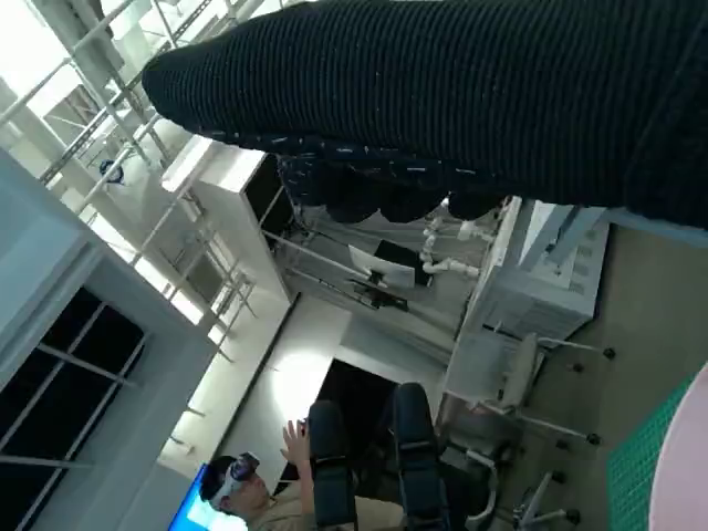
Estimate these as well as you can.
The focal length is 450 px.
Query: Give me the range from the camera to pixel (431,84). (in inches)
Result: 2.8 inches
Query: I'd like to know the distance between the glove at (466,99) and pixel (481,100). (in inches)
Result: 0.1 inches
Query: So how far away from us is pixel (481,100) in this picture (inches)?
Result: 2.7 inches
